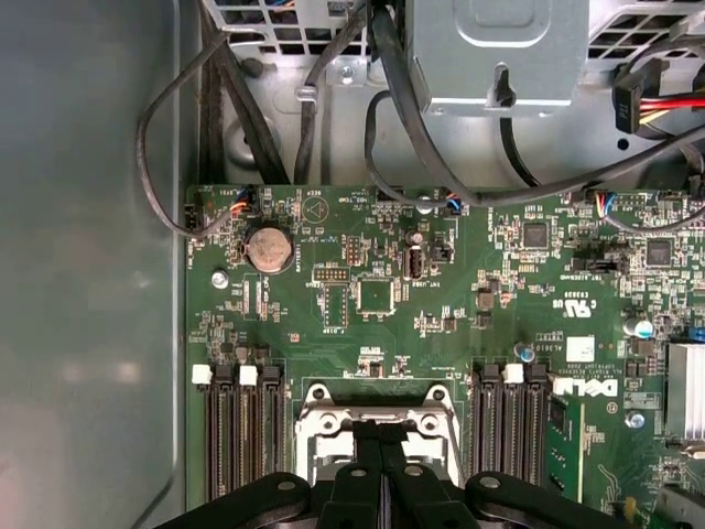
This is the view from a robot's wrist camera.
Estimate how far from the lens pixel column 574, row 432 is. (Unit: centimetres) About 17.4 centimetres.
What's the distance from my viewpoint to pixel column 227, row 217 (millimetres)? About 185 millimetres.
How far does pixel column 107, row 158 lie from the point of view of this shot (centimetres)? About 14.3 centimetres.
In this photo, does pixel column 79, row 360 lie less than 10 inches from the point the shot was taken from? Yep.
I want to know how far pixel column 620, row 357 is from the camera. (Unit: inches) About 8.0 inches.
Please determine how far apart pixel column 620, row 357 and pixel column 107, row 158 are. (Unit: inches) About 9.0 inches.
